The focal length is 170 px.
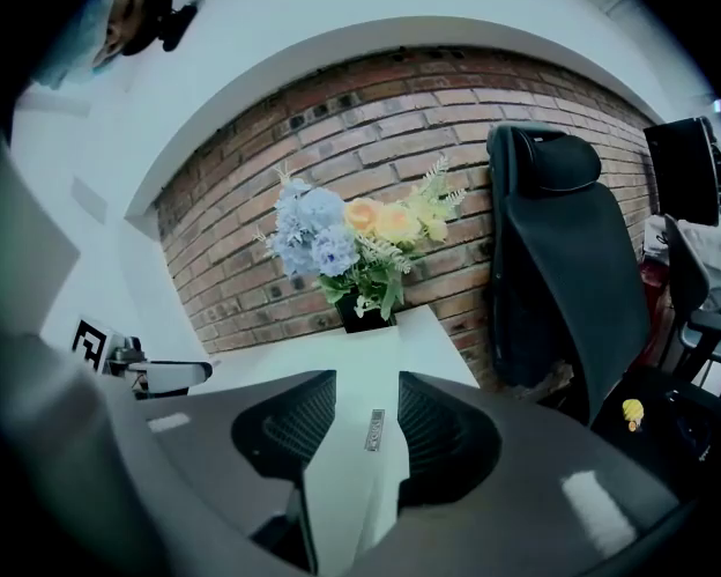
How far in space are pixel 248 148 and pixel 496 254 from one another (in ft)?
2.282

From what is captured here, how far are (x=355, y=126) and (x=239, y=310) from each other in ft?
2.015

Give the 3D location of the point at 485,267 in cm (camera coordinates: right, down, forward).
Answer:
(31.3, -5.1, 37.8)

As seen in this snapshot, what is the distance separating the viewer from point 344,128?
330 millimetres

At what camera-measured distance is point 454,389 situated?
68 mm

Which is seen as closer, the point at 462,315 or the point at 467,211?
the point at 467,211

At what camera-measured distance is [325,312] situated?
46.1cm

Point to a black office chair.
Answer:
(559, 258)

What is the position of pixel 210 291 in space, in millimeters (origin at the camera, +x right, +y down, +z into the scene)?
(-514, 14, 498)

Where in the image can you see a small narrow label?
[377,430]

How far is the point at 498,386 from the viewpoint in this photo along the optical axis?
47.3 centimetres

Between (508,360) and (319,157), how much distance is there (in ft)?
2.327

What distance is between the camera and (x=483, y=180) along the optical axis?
1.059ft

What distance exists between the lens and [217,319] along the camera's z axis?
525mm

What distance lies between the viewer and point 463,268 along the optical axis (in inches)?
15.22

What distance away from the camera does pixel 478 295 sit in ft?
1.306

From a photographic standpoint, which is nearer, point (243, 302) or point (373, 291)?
point (373, 291)

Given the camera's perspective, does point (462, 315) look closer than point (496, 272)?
No

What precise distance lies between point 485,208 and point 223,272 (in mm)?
755
